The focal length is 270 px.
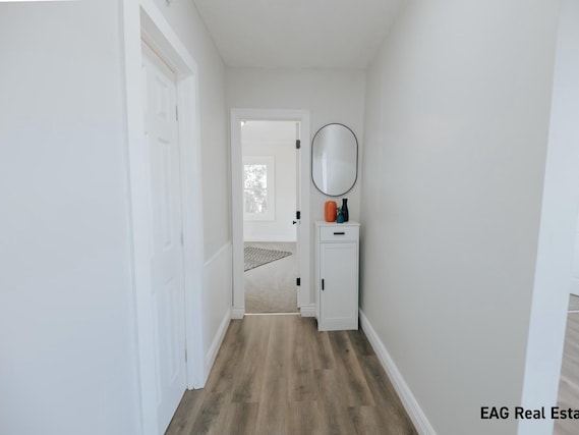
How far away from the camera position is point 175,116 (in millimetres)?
1739

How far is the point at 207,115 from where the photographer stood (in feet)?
7.02

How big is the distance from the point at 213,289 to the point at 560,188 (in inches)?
86.1

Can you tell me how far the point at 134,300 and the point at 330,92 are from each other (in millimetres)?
2608

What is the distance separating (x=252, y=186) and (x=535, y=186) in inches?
266

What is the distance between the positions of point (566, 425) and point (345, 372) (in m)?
1.31

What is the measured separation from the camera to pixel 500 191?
95cm

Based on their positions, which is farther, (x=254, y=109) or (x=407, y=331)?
(x=254, y=109)

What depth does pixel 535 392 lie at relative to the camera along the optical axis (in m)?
0.85

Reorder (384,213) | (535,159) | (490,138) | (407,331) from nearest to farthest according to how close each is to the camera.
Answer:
(535,159) < (490,138) < (407,331) < (384,213)

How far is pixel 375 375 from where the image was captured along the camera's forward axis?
202 centimetres

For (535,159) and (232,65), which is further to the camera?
(232,65)

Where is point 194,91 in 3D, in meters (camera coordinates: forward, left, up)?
(1.81, 0.62, 0.83)

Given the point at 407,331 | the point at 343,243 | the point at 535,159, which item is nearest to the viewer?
the point at 535,159

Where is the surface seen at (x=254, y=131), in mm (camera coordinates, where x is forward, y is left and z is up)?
(5997, 744, 1875)

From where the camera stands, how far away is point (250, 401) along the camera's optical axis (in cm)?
179

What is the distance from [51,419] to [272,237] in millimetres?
6656

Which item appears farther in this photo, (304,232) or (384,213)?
(304,232)

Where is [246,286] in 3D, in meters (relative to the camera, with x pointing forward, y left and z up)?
(3.99, 0.61, -1.01)

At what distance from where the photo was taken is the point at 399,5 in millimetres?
1822

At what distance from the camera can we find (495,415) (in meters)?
0.98

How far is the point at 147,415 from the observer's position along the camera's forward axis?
1.16 m

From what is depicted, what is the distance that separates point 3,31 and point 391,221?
203 centimetres
